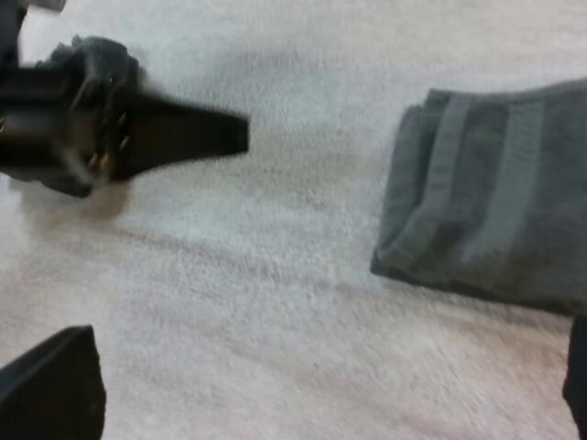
depth of point (335, 352)	40.7cm
point (223, 319) distance from lens	45.8cm
measured depth of point (287, 190)	46.8cm
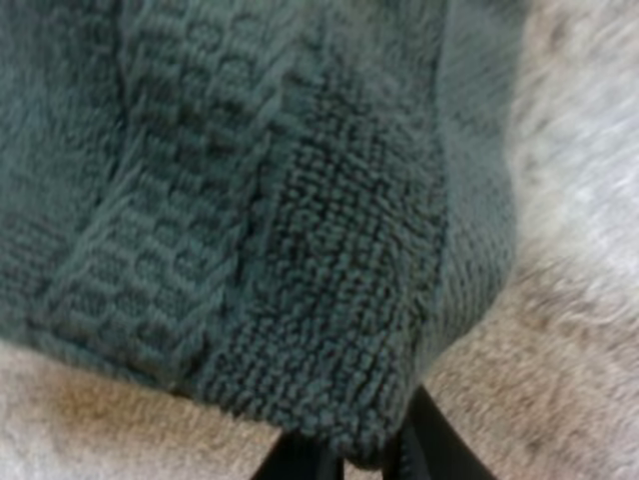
depth of point (250, 462)	15.8cm
point (578, 108) distance from lens	14.4cm
measured depth of point (581, 450)	16.5cm
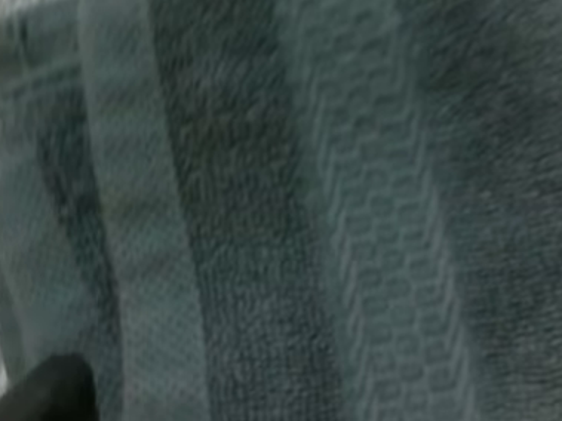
depth of point (493, 236)	19.4cm
point (326, 131) distance from lens	18.6cm
measured depth of point (282, 175)	18.6cm
